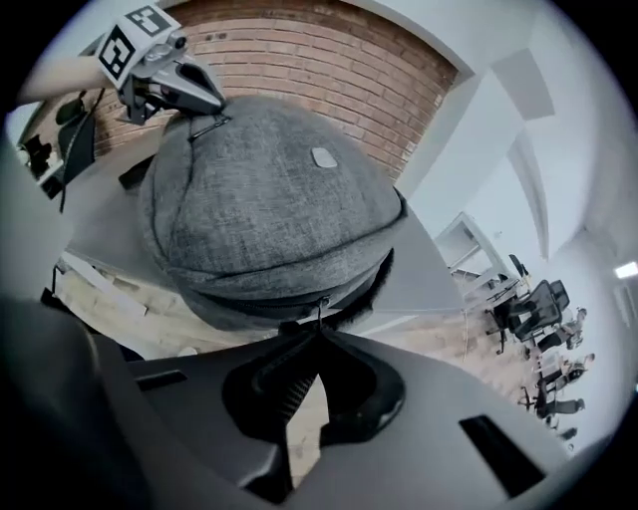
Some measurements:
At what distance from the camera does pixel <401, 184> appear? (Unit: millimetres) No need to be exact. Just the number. 769
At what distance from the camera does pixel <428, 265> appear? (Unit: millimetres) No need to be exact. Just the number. 253
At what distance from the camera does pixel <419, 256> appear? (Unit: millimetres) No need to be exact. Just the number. 260
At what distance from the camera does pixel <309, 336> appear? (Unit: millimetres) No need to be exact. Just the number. 98
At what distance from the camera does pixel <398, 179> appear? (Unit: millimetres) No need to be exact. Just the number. 796
